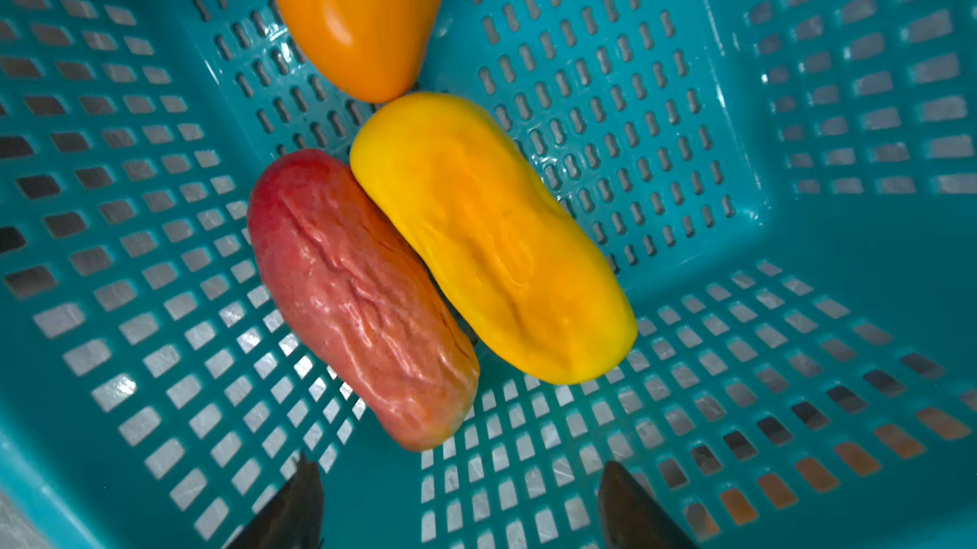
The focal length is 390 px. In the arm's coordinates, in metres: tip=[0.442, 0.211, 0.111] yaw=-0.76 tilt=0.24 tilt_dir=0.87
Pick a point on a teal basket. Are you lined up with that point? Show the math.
Teal basket: pixel (757, 92)
Where the gripper would land: (466, 366)
Offset right in the image ≈ 0.111 m
Offset up in the image ≈ 0.097 m
Image right, in the arm's axes = (cos(yaw), sin(yaw)) = (cos(-0.76), sin(-0.76)) = (0.725, -0.689)
Image up, in the arm's axes = (-sin(yaw), cos(yaw)) = (0.689, 0.725)
Move = offset right × image right + offset up × image up = 0.111 × (0.725, -0.689) + 0.097 × (0.689, 0.725) = (0.147, -0.006) m
Target = tip + move = (0.442, 0.211) + (0.147, -0.006) = (0.589, 0.205) m
Length of the move = √(0.147² + (-0.006)²) = 0.147 m
Lined up (within 0.02 m)? 0.147 ≥ 0.02, so no
